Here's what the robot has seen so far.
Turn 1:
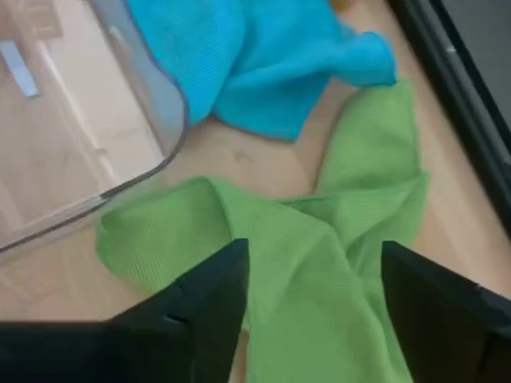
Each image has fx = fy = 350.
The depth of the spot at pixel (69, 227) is 9 in.
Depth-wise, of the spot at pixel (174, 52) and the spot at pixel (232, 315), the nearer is the spot at pixel (232, 315).
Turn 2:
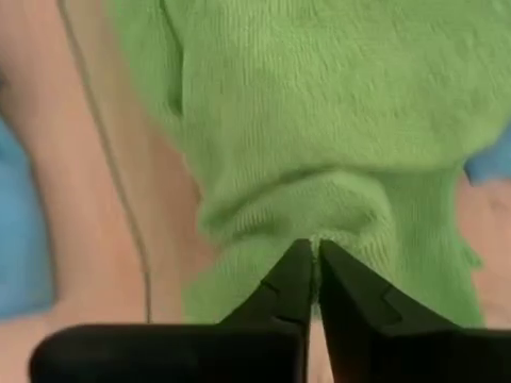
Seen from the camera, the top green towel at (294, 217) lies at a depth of 5 in.
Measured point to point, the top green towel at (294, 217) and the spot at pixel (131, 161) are 5 in apart.
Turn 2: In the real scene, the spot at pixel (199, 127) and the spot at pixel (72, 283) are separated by 5 in, point to point.
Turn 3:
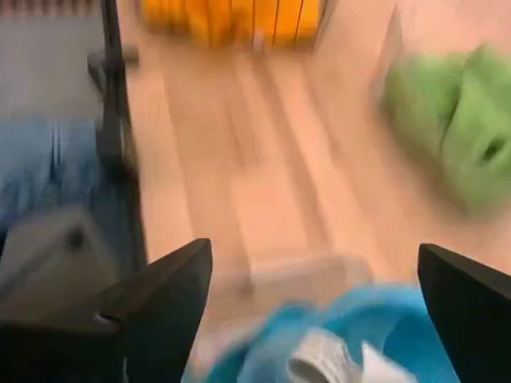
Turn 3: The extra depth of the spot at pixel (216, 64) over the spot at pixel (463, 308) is 15 in.
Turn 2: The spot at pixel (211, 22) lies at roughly 5 in from the camera.
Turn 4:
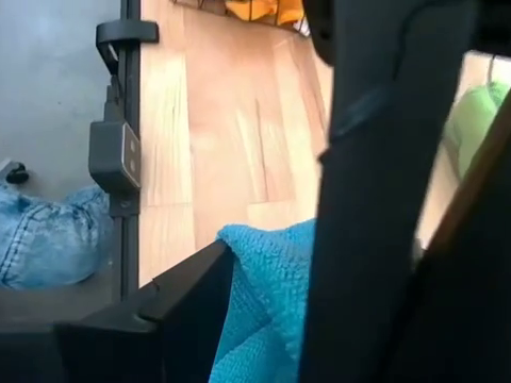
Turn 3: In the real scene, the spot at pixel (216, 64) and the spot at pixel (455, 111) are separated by 12 in, point to point.
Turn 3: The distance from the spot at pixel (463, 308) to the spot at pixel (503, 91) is 16 in.
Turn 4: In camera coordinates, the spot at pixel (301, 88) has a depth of 14 in.
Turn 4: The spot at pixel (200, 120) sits 13 in from the camera.
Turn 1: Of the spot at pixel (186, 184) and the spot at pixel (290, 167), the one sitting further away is the spot at pixel (290, 167).
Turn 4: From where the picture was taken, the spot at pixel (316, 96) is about 14 in away.
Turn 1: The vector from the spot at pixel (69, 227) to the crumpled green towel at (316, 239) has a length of 6 in.
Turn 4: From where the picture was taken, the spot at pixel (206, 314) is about 3 in away.
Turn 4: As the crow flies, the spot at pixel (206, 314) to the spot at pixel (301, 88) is 12 in.
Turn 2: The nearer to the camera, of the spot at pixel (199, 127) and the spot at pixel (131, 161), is the spot at pixel (199, 127).
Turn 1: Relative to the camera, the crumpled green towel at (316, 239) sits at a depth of 9 in.
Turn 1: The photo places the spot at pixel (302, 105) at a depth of 10 in.
